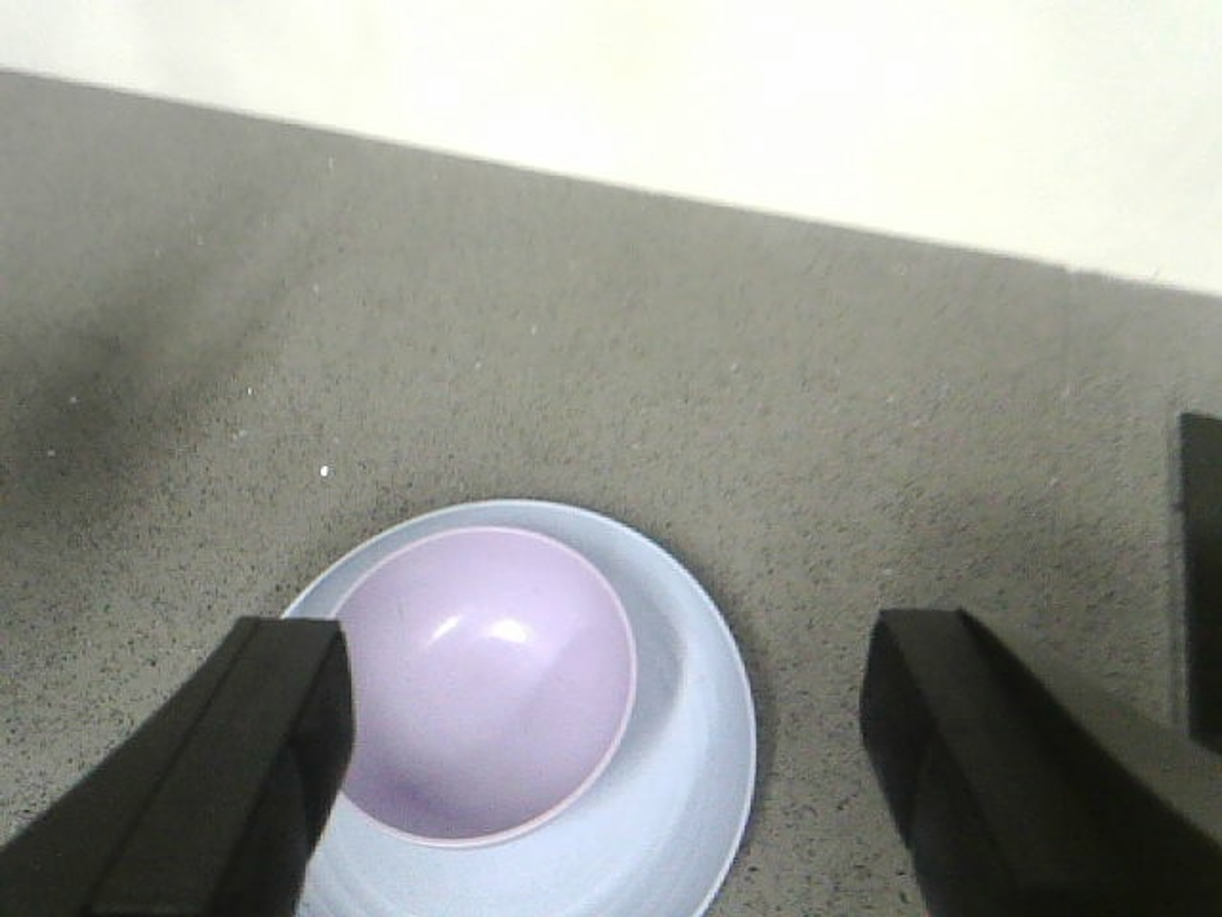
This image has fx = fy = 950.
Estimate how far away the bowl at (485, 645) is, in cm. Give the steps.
True size: about 13.0 cm
Endpoints: (482, 527), (492, 840)
Size in the image = sqrt((492 - 482)^2 + (840 - 527)^2) = 313 px
Distance = focal length * true size / size in the image = 950 * 13.0 / 313 = 39.5 cm
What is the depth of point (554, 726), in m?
0.41
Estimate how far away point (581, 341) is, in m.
0.57
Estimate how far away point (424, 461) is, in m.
0.52
